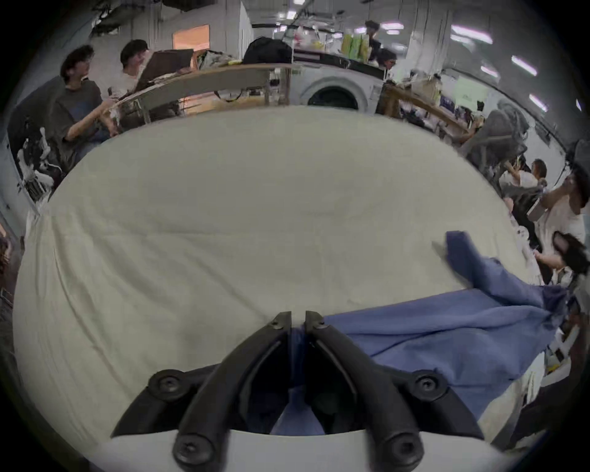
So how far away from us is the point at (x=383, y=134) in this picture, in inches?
18.0 in
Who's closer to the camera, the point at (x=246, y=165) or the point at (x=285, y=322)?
the point at (x=285, y=322)
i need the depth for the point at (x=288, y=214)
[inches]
7.8 in
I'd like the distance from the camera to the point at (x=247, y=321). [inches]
5.1 in
